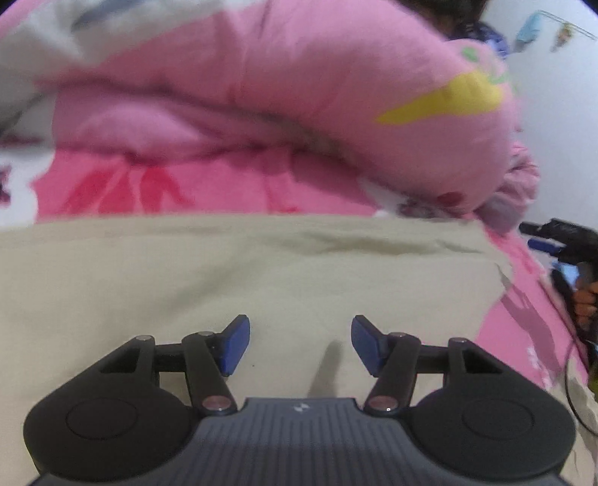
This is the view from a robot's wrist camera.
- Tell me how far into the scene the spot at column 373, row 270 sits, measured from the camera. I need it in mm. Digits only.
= 241
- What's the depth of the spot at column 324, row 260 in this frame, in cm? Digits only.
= 23
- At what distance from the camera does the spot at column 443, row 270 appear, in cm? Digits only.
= 29
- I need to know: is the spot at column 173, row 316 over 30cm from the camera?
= no
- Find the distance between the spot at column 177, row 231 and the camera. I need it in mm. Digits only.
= 194
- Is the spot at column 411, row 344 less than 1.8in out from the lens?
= no
